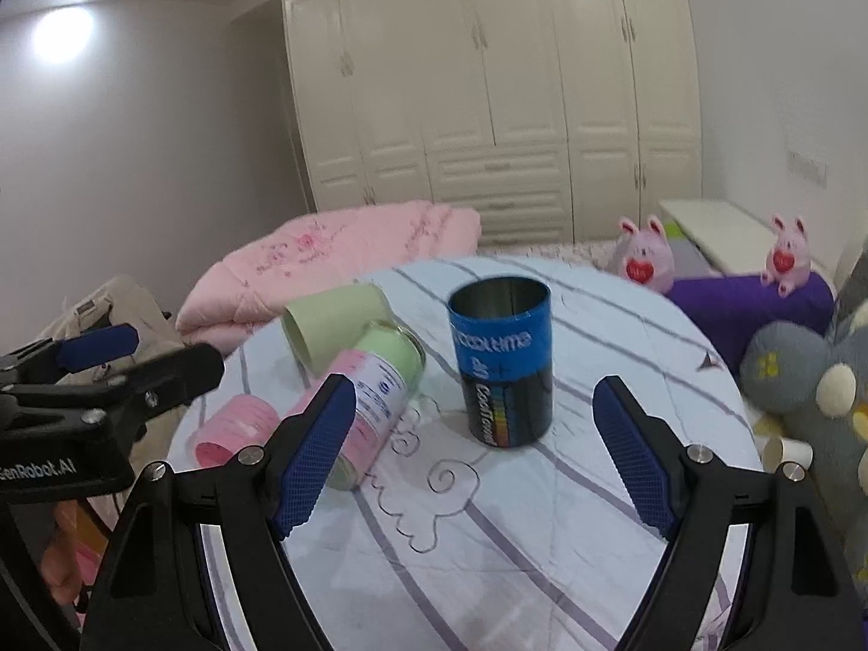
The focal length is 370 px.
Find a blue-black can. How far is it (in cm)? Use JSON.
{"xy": [504, 405], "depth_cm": 22.4}
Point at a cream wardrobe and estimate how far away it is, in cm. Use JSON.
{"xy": [490, 45], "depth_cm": 165.7}
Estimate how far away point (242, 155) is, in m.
2.644
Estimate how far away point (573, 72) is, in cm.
165.5
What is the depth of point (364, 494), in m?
0.219
